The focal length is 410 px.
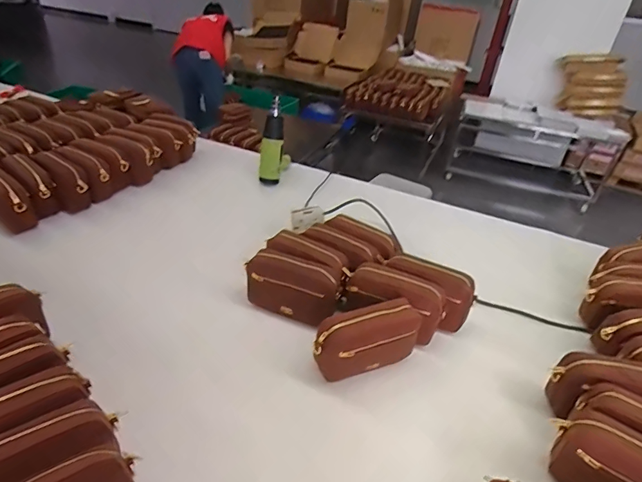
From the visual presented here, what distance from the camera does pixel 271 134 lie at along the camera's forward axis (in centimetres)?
127.4

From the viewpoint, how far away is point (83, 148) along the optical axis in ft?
3.817

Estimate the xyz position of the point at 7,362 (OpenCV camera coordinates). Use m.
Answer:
(-0.437, 0.169, 0.576)

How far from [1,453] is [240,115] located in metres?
1.982

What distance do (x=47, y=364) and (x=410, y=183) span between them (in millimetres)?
1652

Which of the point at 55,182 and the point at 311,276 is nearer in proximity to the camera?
the point at 311,276

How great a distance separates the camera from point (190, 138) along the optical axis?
4.559 feet

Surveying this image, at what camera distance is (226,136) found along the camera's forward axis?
1.879 m

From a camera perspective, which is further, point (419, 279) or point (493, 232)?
point (493, 232)

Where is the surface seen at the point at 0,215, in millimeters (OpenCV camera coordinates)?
(-829, -66, 1072)

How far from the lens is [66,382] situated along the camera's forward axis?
56.9cm

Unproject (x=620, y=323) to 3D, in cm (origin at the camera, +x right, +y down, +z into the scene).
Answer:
(56.8, 15.7, 78.5)

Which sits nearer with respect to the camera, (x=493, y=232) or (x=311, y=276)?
(x=311, y=276)

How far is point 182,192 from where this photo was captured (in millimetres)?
1349

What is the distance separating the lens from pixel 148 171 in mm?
1329

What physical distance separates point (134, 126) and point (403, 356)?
1111mm

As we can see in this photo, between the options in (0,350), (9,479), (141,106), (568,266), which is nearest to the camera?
(9,479)

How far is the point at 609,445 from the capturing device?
1.837ft

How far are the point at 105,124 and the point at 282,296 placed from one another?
0.895 m

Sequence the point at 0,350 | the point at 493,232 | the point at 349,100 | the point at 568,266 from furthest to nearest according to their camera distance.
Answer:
the point at 349,100
the point at 493,232
the point at 568,266
the point at 0,350

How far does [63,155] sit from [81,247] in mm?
247

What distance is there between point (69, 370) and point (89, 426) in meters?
0.101

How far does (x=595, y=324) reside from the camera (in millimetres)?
876
